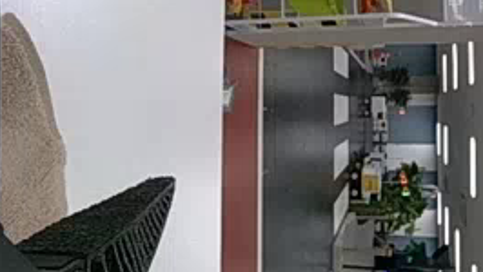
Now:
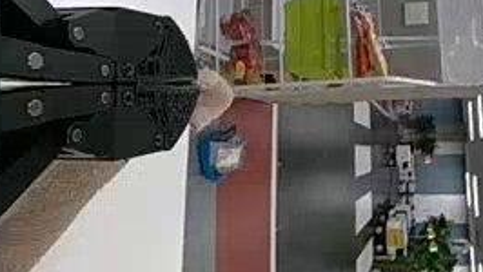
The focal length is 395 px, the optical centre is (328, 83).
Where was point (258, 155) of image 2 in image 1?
[246, 101]
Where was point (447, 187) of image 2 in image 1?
[419, 137]
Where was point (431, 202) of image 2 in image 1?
[403, 151]
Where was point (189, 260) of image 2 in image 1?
hidden
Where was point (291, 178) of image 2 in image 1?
[276, 124]
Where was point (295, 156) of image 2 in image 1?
[279, 102]
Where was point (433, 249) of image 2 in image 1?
[405, 193]
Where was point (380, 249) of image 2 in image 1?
[355, 193]
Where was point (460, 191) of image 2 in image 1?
[430, 140]
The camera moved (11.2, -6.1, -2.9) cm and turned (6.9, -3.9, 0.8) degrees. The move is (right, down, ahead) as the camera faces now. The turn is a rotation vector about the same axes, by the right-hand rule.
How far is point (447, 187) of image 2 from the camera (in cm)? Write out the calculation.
Match in image 1: (419, 137)
Lens distortion: small
With the camera's turn undone = (419, 137) rotated by (-6.9, 3.9, -0.8) degrees = (452, 186)
Disparity in x = 452 - 447 = 5 px, too small to triangulate
Estimated depth: about 1242.2 cm
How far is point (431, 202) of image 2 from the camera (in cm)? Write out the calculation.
Match in image 1: (403, 151)
Lens distortion: small
With the camera's turn undone = (403, 151) rotated by (-6.9, 3.9, -0.8) degrees = (435, 201)
Disparity in x = 435 - 431 = 4 px, too small to triangulate
Estimated depth: about 1226.7 cm
